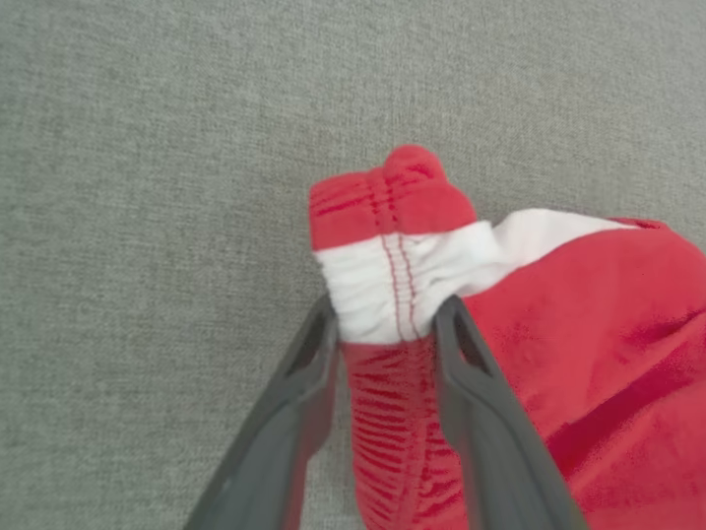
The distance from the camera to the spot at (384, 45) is 15.3cm.
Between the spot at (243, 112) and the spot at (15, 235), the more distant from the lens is the spot at (243, 112).
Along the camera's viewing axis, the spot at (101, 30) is 12.4cm out.
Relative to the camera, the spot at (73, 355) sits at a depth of 11.5cm.
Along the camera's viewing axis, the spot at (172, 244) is 12.4cm out.
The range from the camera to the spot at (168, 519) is 12.1cm.
